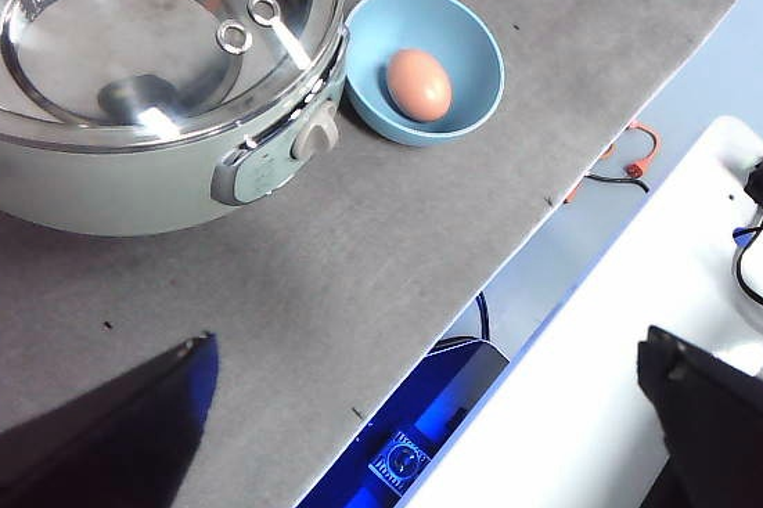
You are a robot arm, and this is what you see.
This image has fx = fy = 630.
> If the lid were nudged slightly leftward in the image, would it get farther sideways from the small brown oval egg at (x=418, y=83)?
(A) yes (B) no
A
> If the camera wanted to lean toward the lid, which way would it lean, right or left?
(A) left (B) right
A
